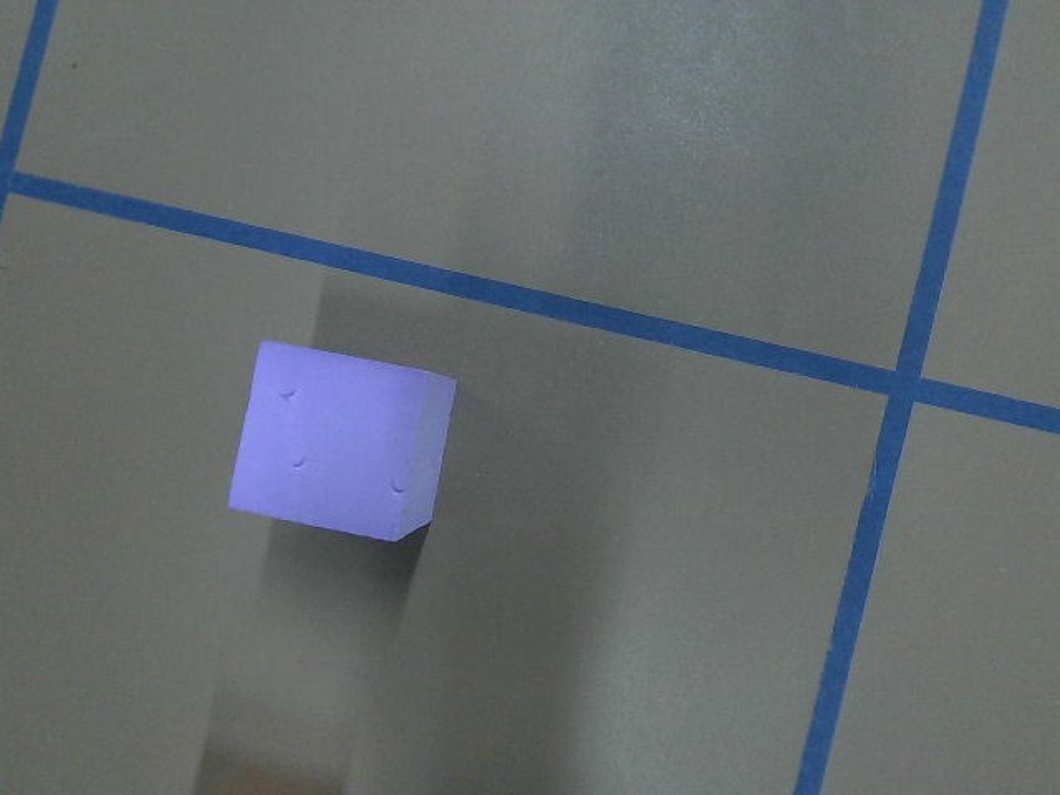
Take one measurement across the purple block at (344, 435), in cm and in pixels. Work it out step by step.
True size ≈ 5.9 cm
Opposite edges: (326, 528), (359, 359)
Apparent size = √((359 − 326)² + (528 − 359)²) = 172 px
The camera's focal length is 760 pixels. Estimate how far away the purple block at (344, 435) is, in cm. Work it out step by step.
Depth = focal length × true size ÷ apparent size = 760 × 5.9 ÷ 172 = 26.1 cm
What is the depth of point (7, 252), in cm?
34.1
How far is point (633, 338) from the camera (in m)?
0.32
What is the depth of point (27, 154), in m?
0.34
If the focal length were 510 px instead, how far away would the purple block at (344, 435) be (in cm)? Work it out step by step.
Depth = focal length × true size ÷ apparent size = 510 × 5.9 ÷ 172 = 17.5 cm
